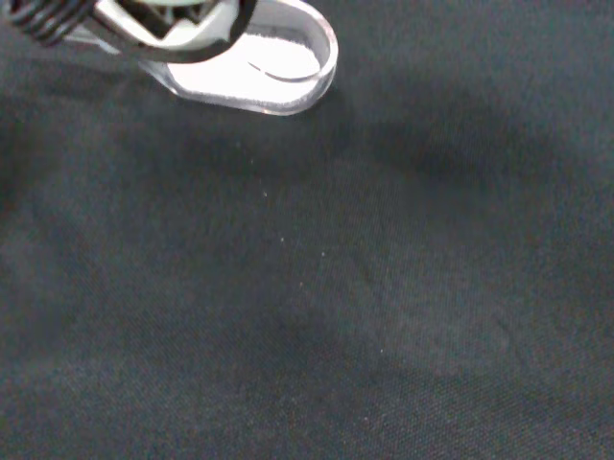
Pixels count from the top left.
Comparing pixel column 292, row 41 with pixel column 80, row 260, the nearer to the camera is pixel column 80, row 260.
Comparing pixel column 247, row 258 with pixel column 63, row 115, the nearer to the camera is pixel column 247, row 258.
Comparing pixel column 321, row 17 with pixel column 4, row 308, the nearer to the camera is pixel column 4, row 308.
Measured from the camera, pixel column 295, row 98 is 179 millimeters away.
